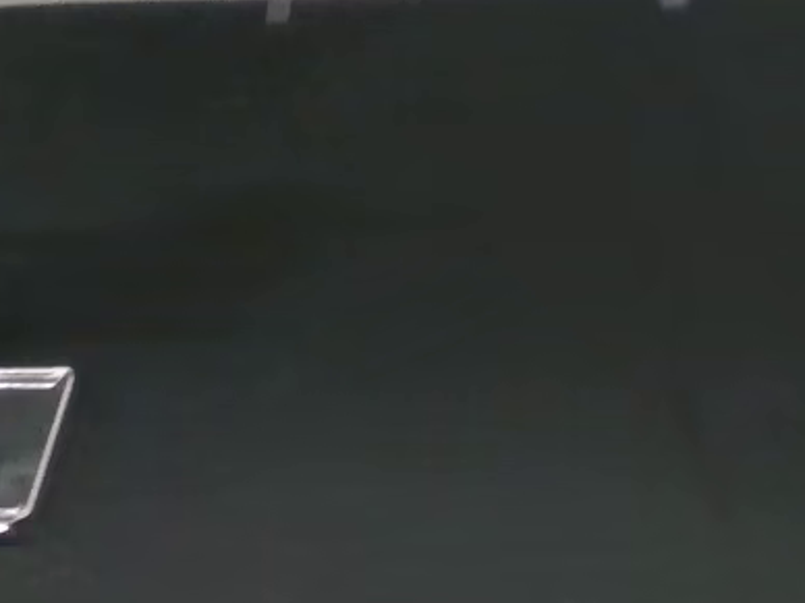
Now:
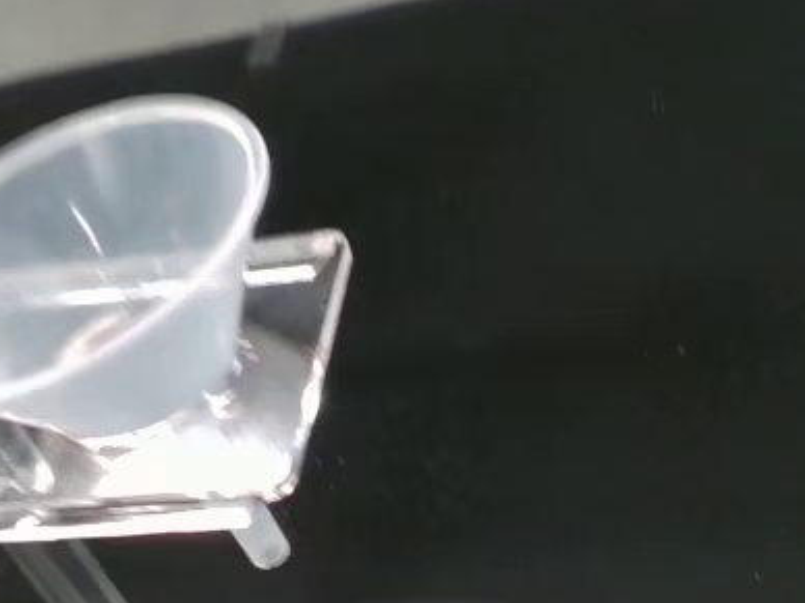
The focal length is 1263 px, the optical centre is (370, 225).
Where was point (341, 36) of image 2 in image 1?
[17, 22]
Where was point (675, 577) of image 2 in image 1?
[177, 354]
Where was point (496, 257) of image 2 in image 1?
[105, 177]
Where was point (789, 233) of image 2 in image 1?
[301, 178]
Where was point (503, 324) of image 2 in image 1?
[100, 216]
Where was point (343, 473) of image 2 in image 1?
out of view
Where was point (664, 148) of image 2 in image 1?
[236, 122]
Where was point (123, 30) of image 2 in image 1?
out of view
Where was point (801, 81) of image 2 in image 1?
[335, 92]
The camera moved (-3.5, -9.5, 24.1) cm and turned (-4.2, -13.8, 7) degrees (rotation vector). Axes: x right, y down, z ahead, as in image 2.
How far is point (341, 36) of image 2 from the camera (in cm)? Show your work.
In image 1: (17, 22)
Lens distortion: small
Corrected for the turn = (17, 22) rotated by (4.2, 13.8, -7) degrees = (300, -39)
Disparity in y = -39 - 36 = -75 px
Pixels from centre = -39 - 225 = -264 px
Depth = (focal length × move down - pixels from centre × move ahead) / disparity = (1263 × (-9.5) - (-264) × 24.1) / (-75) = (-11998.5 - (-6362.4)) / (-75) = -5636.1 / (-75) = 75.1 cm
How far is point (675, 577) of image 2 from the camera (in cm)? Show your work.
In image 1: (177, 354)
Lens distortion: small
Corrected for the turn = (177, 354) rotated by (4.2, 13.8, -7) degrees = (494, 264)
Disparity in y = 264 - 577 = -313 px
Pixels from centre = 264 - 225 = 39 px
Depth = (focal length × move down - pixels from centre × move ahead) / disparity = (1263 × (-9.5) - 39 × 24.1) / (-313) = (-11998.5 - 939.9) / (-313) = -12938.4 / (-313) = 41.3 cm
